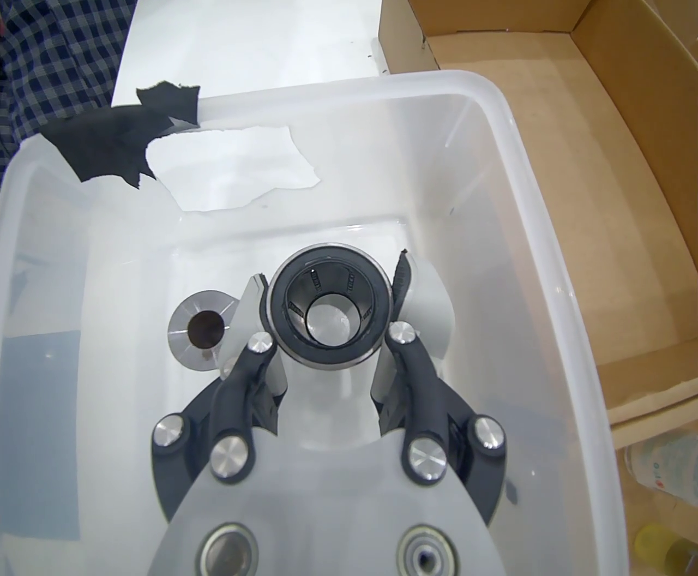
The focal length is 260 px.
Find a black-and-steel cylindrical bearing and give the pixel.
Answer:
(332,313)

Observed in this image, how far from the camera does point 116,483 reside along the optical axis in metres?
0.149

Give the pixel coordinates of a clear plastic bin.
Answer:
(513, 143)

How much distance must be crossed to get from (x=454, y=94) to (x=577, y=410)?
11.5cm

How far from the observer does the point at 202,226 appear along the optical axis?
6.68 inches

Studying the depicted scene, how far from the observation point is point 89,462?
15.1 cm

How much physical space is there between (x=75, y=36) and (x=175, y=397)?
1.394 feet

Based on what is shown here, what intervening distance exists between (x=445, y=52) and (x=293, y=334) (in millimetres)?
287

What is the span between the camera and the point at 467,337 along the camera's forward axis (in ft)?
0.423

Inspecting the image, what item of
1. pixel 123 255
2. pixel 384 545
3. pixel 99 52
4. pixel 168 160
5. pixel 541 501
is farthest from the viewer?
pixel 99 52

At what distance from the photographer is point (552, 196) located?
0.187m

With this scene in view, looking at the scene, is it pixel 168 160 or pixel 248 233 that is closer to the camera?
pixel 168 160

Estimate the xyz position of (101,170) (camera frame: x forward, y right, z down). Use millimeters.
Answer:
(111, -105, -48)

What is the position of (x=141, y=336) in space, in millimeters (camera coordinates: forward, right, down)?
(171, -131, 39)

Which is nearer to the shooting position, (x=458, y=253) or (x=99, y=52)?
(x=458, y=253)

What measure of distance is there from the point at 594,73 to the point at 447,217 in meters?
0.268

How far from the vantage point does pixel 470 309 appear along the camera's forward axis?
0.123 meters

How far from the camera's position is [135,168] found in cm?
11.3

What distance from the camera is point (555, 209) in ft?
0.606
